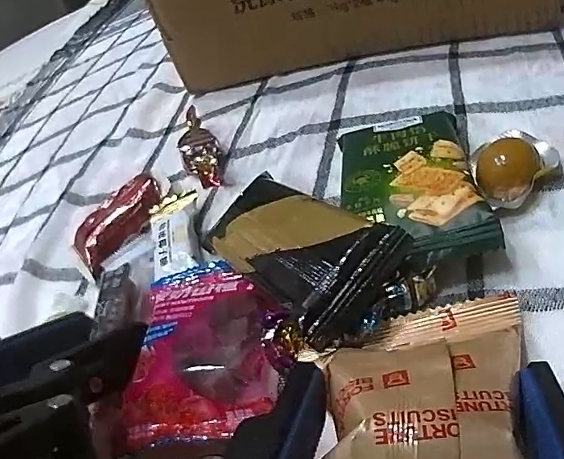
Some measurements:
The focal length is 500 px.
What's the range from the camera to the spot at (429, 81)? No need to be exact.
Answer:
roughly 24 cm
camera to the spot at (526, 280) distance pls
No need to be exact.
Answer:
roughly 15 cm
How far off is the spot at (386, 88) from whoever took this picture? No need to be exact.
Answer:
roughly 25 cm
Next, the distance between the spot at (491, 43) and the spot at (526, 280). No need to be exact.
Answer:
roughly 16 cm
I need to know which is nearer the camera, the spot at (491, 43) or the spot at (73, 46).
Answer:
the spot at (491, 43)
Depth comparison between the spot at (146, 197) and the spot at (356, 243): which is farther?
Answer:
the spot at (146, 197)
